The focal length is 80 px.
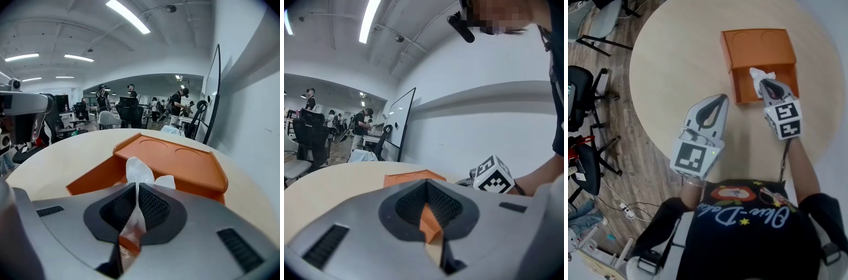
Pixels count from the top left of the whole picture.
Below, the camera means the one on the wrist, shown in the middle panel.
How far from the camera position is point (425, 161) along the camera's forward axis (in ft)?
3.585

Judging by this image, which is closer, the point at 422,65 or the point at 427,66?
the point at 427,66

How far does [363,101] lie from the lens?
4.230m

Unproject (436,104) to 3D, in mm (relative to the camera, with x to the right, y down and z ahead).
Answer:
(163, -472, 1042)

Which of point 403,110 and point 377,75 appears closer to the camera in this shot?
point 403,110

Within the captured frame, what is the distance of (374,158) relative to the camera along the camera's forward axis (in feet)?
3.860

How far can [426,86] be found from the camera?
1.151 meters

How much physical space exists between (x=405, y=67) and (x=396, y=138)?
2.544m

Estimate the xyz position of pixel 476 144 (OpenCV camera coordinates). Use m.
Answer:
(0.447, 0.040, 0.628)

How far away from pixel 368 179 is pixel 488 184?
1.574ft

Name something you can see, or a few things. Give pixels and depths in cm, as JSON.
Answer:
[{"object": "box", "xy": [411, 178], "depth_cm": 34.3}]

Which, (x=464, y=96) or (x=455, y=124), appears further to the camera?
(x=455, y=124)

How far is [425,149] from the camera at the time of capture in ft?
3.718

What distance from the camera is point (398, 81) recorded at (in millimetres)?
2886

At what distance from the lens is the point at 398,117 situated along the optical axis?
1345 millimetres

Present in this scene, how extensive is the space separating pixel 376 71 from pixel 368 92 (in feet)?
2.808

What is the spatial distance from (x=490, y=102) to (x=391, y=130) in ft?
5.174

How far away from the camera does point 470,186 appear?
17.6cm
